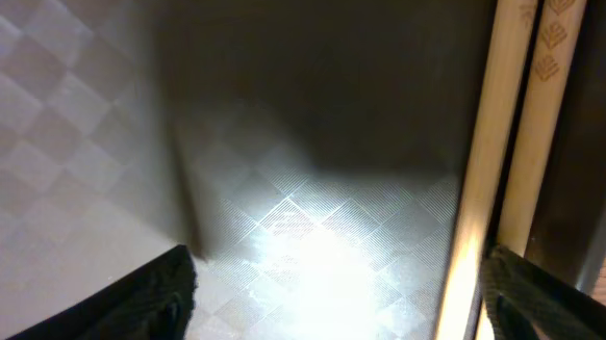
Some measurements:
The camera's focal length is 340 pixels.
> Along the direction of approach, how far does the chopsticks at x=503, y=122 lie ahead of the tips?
0.007 m.
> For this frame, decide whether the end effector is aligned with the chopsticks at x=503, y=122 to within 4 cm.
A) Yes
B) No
B) No
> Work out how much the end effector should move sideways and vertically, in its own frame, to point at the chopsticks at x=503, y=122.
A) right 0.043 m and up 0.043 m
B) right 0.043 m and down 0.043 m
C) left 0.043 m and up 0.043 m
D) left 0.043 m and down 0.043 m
A) right 0.043 m and up 0.043 m
